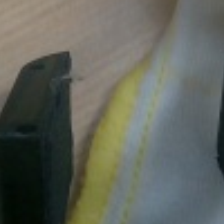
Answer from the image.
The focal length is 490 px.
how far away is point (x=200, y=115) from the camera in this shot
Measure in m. Estimated at 0.105 m.
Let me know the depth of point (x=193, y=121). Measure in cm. 10.4 cm, roughly.
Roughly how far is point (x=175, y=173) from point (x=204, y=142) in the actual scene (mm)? About 9 mm, straight-line.
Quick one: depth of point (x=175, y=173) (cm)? It's roughly 9.9 cm from the lens.
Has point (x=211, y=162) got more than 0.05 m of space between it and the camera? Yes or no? Yes.
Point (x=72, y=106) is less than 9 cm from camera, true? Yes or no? No.
